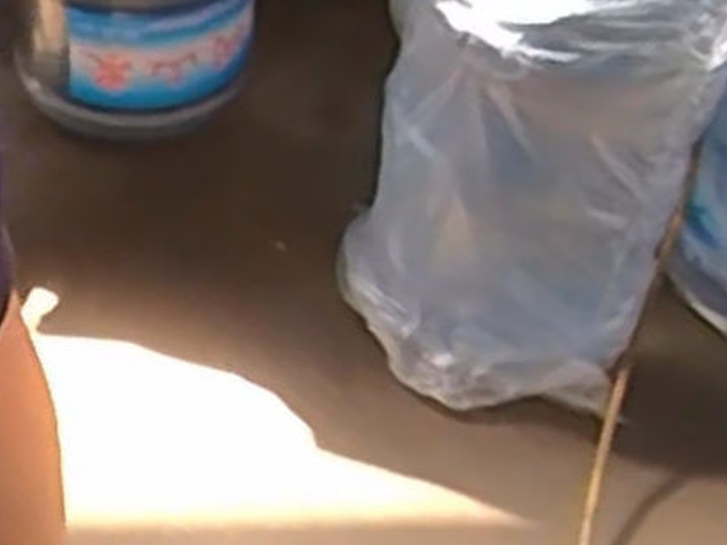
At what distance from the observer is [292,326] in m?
1.334

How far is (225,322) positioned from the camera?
1353mm

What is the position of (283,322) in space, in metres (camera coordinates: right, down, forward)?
(-0.076, 0.046, 1.337)

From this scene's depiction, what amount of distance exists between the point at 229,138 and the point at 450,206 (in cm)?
34.1

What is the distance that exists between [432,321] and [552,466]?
15.4cm

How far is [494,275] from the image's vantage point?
116.2 centimetres

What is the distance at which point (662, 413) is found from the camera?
1.239 meters

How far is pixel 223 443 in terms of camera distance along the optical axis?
3.955ft

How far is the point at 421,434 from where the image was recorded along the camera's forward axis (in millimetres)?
1250

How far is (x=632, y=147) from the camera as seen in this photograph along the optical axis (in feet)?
3.451

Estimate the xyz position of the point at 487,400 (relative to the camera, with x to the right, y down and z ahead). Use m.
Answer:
(0.102, 0.105, 1.211)

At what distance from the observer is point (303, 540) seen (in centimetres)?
114.8

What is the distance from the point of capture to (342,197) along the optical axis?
136.9 cm

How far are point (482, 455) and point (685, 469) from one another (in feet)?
0.552

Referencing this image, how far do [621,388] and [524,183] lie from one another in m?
0.226

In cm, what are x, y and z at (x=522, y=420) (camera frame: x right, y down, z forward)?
(13.3, 12.3, 122.8)
